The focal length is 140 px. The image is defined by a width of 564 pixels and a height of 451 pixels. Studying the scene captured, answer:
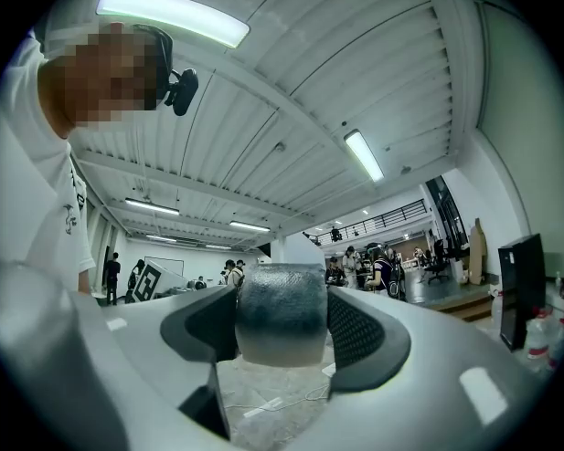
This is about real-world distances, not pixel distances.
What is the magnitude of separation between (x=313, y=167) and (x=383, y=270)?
75.82 inches

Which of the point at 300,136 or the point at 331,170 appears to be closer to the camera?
the point at 300,136

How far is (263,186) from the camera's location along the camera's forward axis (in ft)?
8.628

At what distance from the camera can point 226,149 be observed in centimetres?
169.2

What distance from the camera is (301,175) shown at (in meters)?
2.387

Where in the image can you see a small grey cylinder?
(281, 313)

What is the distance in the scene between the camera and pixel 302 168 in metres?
2.199

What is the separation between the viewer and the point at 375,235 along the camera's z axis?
23.516ft

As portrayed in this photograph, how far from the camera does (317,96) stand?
1092 millimetres

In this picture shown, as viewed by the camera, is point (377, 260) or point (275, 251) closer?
point (377, 260)

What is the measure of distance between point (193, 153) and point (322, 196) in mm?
2713

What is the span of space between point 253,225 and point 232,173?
1843 mm

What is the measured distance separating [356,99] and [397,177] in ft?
7.431

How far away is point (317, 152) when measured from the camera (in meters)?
1.867

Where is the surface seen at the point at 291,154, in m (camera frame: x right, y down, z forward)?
(0.135, -1.053, 1.898)

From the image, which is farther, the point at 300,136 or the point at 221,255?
the point at 221,255

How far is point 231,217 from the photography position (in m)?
3.947

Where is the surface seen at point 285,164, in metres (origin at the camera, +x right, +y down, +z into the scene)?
(0.058, -0.980, 2.099)
